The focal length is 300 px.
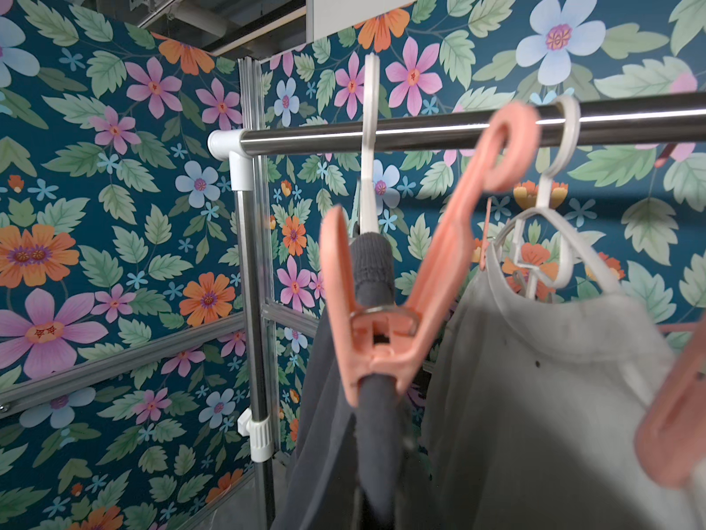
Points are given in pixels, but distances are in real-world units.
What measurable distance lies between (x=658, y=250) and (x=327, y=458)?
16.27 inches

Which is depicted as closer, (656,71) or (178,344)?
(656,71)

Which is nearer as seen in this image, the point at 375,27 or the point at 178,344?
the point at 375,27

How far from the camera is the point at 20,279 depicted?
1.540 ft

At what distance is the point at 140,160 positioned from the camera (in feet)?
1.812

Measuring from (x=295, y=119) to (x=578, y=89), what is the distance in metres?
0.485

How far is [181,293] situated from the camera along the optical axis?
0.641m

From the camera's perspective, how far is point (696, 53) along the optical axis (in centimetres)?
26.4

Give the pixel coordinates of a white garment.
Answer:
(551, 389)

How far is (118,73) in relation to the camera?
0.512m

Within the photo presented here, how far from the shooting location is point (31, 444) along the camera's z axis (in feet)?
1.686

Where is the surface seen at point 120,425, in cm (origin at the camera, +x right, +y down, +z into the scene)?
(-44.6, 28.7, 60.4)

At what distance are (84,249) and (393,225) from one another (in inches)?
20.37

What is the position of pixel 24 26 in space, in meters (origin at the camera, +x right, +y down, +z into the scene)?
(-0.453, -0.306, 0.432)

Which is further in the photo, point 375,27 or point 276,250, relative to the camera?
point 276,250

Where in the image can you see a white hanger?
[370, 160]

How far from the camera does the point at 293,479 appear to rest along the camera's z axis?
97 mm

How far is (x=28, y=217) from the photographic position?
18.25 inches

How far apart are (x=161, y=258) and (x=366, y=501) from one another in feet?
2.163
